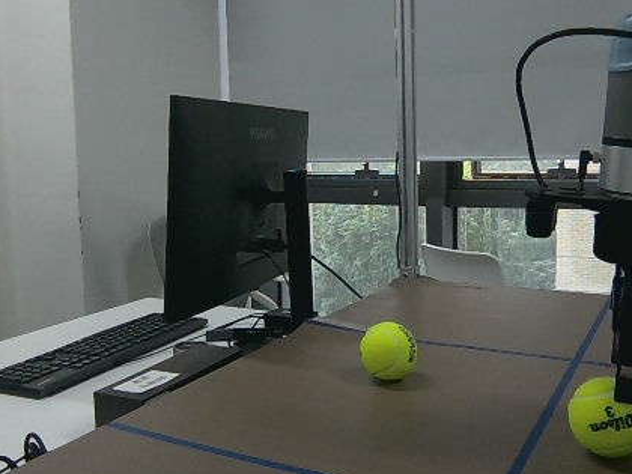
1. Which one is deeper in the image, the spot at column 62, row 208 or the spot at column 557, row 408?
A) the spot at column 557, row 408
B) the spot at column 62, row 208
B
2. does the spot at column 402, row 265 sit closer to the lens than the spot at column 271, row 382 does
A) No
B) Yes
A
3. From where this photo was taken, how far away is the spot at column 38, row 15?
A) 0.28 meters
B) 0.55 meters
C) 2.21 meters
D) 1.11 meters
C
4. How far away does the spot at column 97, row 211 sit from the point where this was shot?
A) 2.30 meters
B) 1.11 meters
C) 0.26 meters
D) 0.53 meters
A
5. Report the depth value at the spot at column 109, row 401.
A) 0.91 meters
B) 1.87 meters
A
